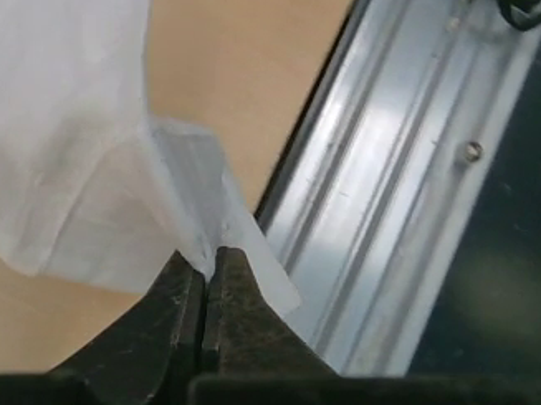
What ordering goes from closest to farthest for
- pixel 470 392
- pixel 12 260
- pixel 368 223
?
pixel 470 392 → pixel 12 260 → pixel 368 223

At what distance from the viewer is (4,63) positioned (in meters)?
0.25

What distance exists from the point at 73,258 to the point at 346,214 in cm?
12.2

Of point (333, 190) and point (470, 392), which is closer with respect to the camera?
point (470, 392)

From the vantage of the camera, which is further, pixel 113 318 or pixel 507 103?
pixel 507 103

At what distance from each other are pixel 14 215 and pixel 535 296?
0.24 metres

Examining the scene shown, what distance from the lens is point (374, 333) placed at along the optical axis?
29.8 cm

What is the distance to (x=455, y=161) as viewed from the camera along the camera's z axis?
0.32 meters

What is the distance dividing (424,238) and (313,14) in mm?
117

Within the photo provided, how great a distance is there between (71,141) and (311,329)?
0.431ft

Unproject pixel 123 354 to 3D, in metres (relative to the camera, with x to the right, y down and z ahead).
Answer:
(-0.019, 0.020, 0.083)

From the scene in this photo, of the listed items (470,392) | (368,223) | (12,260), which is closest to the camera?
(470,392)

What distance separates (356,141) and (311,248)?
54mm

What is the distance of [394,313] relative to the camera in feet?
0.99

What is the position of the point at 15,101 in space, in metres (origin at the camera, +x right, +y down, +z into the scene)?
(-0.101, -0.040, 0.251)

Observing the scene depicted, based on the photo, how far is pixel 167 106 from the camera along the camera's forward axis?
27.6 cm

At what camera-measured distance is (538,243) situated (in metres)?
0.33

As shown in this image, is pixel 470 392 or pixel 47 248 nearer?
pixel 470 392

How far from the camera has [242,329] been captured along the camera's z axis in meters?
0.09

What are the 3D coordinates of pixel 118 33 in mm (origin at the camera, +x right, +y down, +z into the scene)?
(-64, -71, 268)

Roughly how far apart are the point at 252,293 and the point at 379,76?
217mm

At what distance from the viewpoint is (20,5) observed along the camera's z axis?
0.26 m

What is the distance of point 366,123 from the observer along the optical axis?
0.30m
